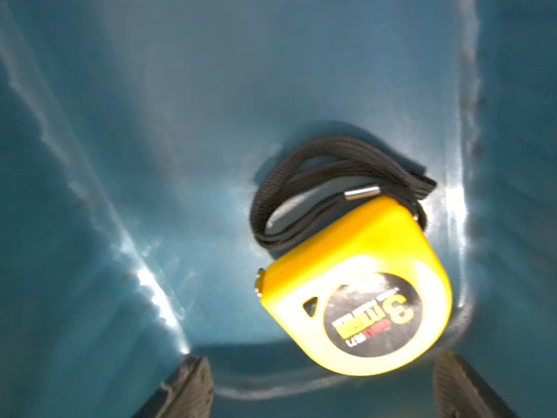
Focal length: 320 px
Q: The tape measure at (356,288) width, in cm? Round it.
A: 5 centimeters
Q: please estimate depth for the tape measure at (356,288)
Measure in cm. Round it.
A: 10 centimeters
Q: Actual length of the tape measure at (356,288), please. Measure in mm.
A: 80 millimeters
